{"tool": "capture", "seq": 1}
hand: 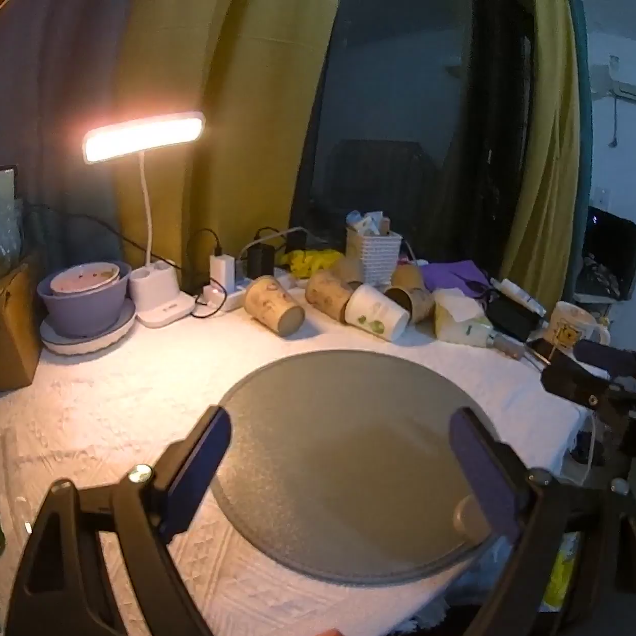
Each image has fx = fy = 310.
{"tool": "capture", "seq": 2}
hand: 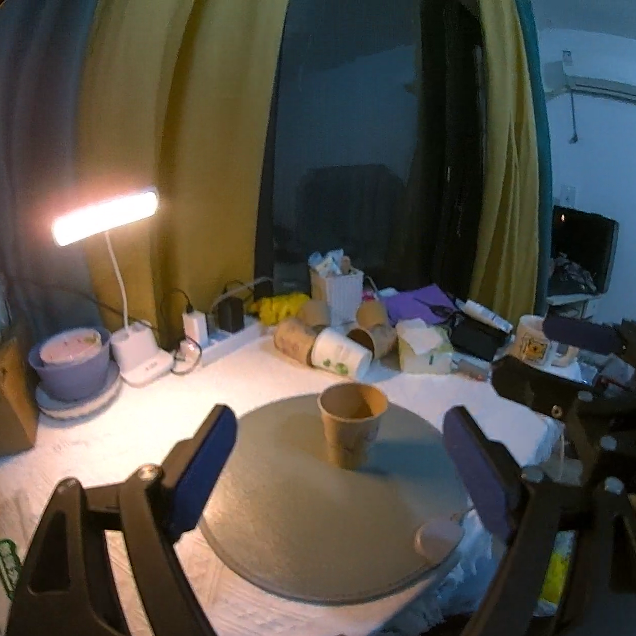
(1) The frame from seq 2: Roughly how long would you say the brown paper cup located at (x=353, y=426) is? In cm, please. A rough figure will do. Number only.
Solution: 9
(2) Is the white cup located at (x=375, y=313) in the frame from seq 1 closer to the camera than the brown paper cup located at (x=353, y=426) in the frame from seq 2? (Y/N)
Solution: N.
